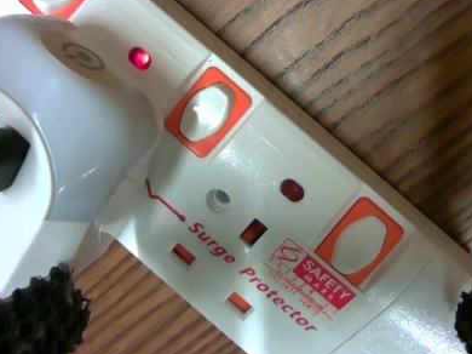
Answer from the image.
Q1. How far in front of the tool tip does the orange-framed switch at pixel (214, 103) sit along the gripper's axis, ignoring sideways offset? Report lengths in inches. Reply in plain English.
A1. Roughly 1.2 inches ahead of the tips.

Q2. aligned with the small red light at pixel (139, 56) within 1 inch? (Y/N)
A2. N

Q3. How much higher or lower than the tool line is the white plug adapter at pixel (29, 83), as seen by the wrist camera? Report lengths in inches. Reply in plain English.
A3. 2.0 inches up.

Q4. Would the tool's pointing direction hit within 1 inch of the orange-framed switch at pixel (214, 103)? (Y/N)
A4. N

Q5. Give the along-axis distance from the fingertip plane to the small red label at pixel (314, 273). Report lengths in inches. Reply in plain English.
A5. 0.5 inches from the fingertips.

Q6. Gripper needs to go left or right to reach the white plug adapter at pixel (29, 83)? Reply in plain English.
A6. Left, as far as I can tell.

